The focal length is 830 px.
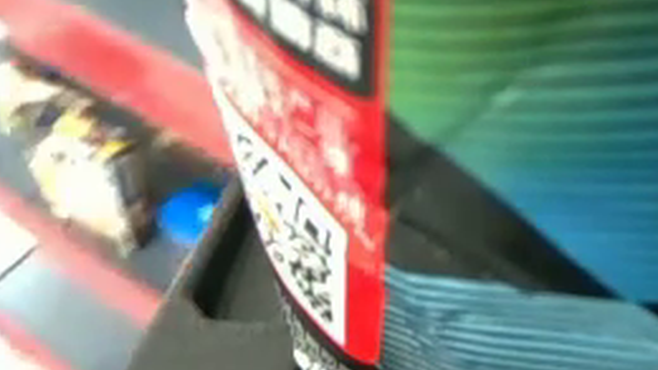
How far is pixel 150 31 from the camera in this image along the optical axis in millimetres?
513

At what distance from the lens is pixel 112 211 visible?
90.4 cm

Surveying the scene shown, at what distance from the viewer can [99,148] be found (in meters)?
0.841

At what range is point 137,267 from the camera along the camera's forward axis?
36.05 inches
